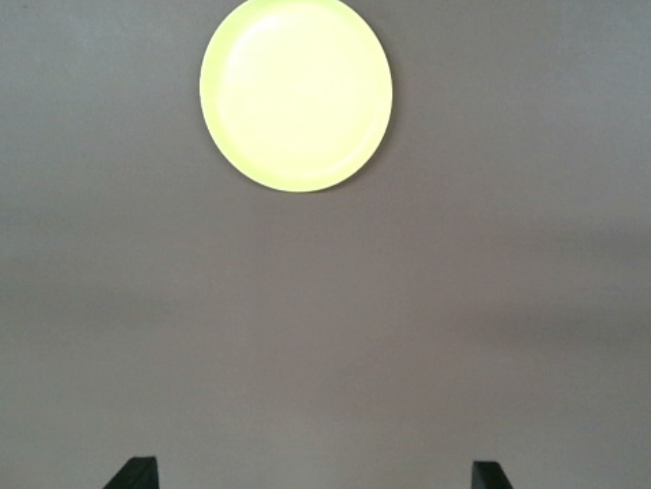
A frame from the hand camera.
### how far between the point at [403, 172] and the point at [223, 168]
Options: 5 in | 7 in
7 in

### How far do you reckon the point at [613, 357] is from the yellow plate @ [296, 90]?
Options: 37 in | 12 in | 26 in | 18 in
18 in

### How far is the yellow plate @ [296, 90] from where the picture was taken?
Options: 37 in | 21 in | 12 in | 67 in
21 in

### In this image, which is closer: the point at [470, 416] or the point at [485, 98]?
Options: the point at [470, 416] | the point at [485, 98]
the point at [485, 98]

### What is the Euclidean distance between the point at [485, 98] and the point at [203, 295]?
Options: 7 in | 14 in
14 in

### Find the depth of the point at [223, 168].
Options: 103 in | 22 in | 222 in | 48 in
22 in

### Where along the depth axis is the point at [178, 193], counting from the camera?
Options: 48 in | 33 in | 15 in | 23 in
23 in

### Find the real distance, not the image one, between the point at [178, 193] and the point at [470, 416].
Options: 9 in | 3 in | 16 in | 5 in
16 in

